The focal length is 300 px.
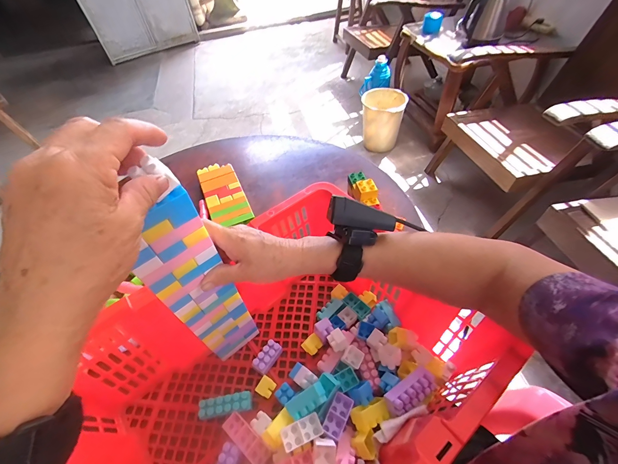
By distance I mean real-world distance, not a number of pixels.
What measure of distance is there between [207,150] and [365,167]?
46.0 centimetres

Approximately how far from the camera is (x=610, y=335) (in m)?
0.21

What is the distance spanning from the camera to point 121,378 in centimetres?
41.4

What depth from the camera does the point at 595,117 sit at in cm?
82.7

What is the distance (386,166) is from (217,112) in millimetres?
1274

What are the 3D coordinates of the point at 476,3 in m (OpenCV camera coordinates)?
(0.673, -0.920, 1.189)

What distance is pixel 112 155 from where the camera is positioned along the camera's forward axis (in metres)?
0.16

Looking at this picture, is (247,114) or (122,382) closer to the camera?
(122,382)

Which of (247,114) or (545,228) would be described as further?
(247,114)

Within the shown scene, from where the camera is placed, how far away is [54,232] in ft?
0.47

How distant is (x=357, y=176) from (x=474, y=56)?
0.96 m

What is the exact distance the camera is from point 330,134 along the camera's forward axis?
196.4cm

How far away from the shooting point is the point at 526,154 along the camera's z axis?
3.609ft

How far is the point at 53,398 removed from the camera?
0.14 metres

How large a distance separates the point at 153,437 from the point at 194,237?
32.9 centimetres

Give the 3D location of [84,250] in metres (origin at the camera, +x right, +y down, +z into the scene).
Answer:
(-0.111, 0.009, 0.147)

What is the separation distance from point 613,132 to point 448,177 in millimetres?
792

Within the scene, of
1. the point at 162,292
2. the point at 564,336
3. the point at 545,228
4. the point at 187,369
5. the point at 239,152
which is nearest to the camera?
the point at 564,336

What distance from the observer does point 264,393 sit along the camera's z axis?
41.3 cm

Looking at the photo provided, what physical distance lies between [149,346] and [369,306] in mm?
342

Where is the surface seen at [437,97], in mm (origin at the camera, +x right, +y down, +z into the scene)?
(751, -787, 1734)

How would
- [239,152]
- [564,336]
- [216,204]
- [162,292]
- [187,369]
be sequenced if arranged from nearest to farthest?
[564,336]
[162,292]
[187,369]
[216,204]
[239,152]

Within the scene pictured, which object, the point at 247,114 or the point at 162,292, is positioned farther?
the point at 247,114
